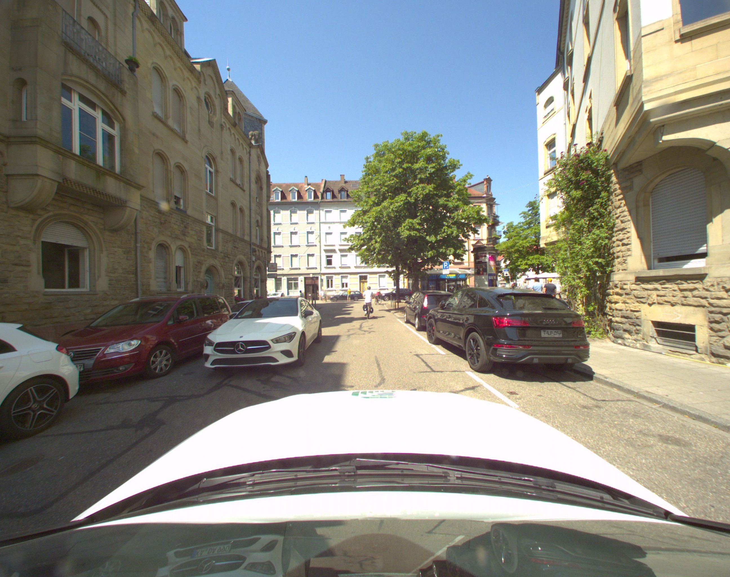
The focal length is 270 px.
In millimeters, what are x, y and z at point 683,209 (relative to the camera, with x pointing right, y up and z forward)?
(6480, 1579, 5641)

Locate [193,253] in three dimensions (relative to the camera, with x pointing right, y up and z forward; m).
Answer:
(-9.02, 1.70, 13.98)

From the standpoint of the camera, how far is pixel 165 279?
478 inches

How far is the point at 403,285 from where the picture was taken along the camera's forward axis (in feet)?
144

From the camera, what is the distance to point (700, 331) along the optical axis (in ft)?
17.1

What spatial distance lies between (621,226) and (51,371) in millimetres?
10993

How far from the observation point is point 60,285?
32.1 feet

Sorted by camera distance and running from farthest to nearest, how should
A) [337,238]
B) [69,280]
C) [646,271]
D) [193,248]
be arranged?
[337,238] > [193,248] > [69,280] > [646,271]

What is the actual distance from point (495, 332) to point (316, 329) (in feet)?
15.5

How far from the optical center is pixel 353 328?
1127 centimetres

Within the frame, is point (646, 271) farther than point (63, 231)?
No

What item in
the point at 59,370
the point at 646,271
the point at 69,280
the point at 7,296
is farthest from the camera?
the point at 69,280

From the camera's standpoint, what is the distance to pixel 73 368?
3.72 metres

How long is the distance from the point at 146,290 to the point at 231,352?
877 cm

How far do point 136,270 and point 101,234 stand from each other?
1745 millimetres

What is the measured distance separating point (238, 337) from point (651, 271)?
341 inches

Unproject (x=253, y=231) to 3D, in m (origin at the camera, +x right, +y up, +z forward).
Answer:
(-9.23, 4.34, 21.58)

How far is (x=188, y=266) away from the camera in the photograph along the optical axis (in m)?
13.6

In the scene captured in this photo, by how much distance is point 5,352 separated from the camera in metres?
3.08

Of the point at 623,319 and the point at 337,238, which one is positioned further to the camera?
the point at 337,238

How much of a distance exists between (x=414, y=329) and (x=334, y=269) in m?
33.6

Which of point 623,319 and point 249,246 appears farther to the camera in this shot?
point 249,246

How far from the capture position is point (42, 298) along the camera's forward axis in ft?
24.1
